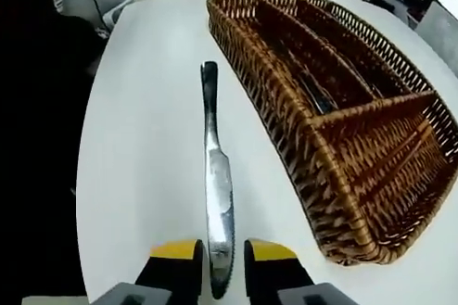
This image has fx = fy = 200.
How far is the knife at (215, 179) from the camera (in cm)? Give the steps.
Physical span: about 1.8 cm
Edges: (205, 180), (230, 179)
Apparent span = sqrt((230 - 205)^2 + (180 - 179)^2) = 25 px
Distance = focal length * physical span / apparent span = 200 * 1.8 / 25 = 14.4 cm
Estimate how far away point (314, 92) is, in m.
0.175
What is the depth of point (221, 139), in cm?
15.8
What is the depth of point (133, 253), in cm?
11.6
